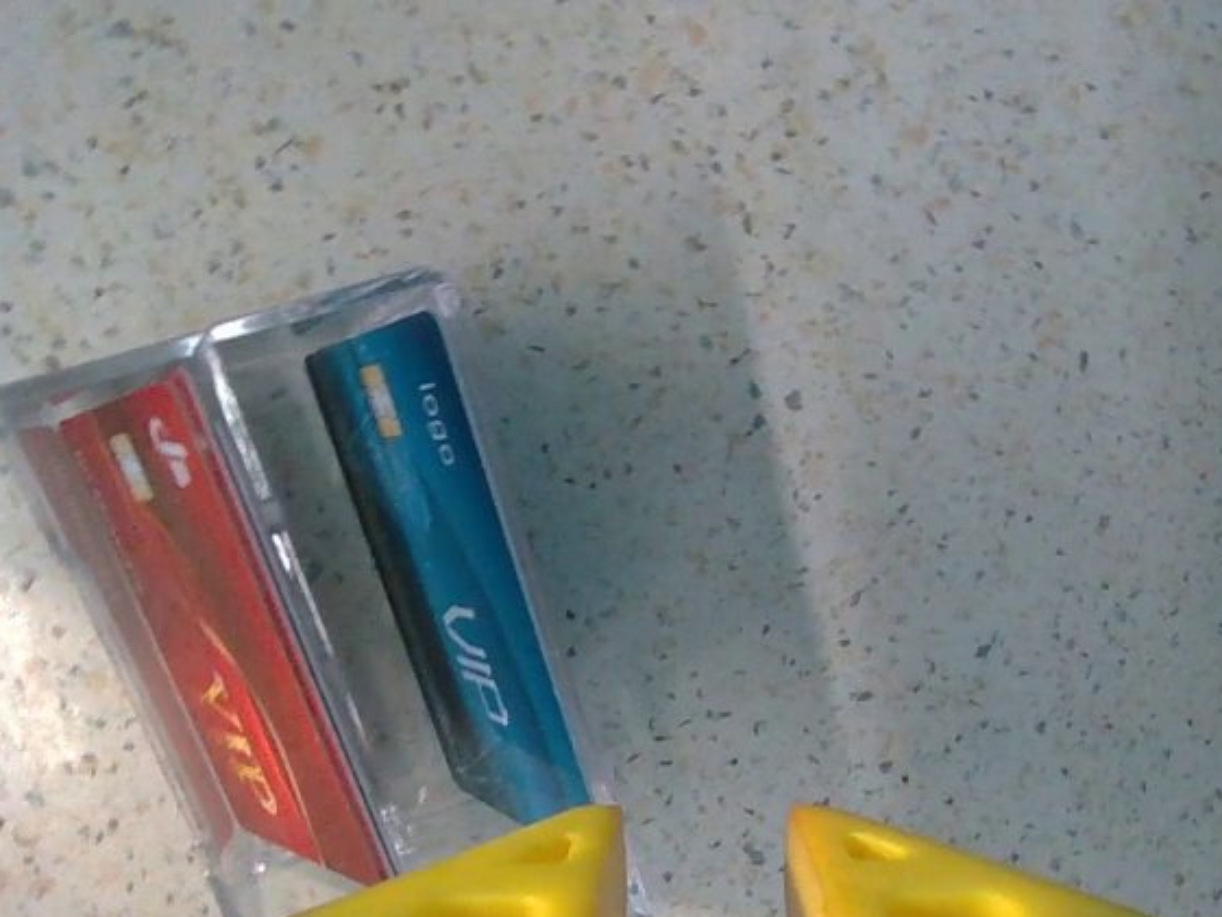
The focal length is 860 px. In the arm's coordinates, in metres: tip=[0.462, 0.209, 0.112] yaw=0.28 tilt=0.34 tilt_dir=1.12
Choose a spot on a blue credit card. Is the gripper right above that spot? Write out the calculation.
Blue credit card: at (388, 386)
Where the gripper would land: (602, 603)
Offset right in the picture ≈ -0.035 m
Offset up in the picture ≈ 0.049 m
Picture right, in the arm's axes = (cos(yaw), sin(yaw)) = (cos(0.28), sin(0.28)) = (0.961, 0.276)
Picture up, in the arm's axes = (-sin(yaw), cos(yaw)) = (-0.276, 0.961)
Move = offset right × picture right + offset up × picture up = -0.035 × (0.961, 0.276) + 0.049 × (-0.276, 0.961) = (-0.047, 0.037) m
Goal = tip + move = (0.462, 0.209) + (-0.047, 0.037) = (0.415, 0.246) m
Length of the move = √((-0.047)² + 0.037²) = 0.060 m
Lined up (within 0.02 m)? 0.060 ≥ 0.02, so no
